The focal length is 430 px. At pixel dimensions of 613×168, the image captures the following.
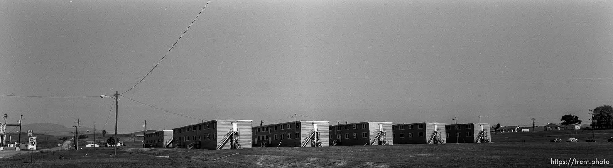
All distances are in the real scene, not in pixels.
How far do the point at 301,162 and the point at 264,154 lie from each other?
11132 millimetres

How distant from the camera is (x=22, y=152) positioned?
222 feet

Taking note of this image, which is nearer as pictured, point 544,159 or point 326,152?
point 544,159

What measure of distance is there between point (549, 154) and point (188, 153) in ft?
148

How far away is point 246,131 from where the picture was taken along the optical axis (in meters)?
70.8

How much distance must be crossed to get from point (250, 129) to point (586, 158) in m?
51.2

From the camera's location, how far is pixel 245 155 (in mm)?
49312

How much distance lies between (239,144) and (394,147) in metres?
24.7

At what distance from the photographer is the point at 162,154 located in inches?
2453

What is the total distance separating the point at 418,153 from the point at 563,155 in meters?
13.9

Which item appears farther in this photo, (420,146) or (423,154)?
(420,146)

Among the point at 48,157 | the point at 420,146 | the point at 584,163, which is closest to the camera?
the point at 584,163

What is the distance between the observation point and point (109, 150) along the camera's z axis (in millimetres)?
78625

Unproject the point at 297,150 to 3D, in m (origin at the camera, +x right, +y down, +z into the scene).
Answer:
(-1.19, 9.07, 57.97)

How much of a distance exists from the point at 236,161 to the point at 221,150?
19527 mm

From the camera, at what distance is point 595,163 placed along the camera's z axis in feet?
83.8

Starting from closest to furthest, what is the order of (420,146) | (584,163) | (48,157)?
(584,163)
(48,157)
(420,146)

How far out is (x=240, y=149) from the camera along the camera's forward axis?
6319 cm

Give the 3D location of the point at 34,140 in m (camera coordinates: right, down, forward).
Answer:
(-20.96, 4.36, 32.84)

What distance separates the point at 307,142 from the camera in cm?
7850

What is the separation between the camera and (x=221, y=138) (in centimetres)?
6875

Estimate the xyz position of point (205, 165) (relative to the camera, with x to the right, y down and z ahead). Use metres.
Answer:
(-7.69, 6.16, 32.38)

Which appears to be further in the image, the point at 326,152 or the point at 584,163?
the point at 326,152
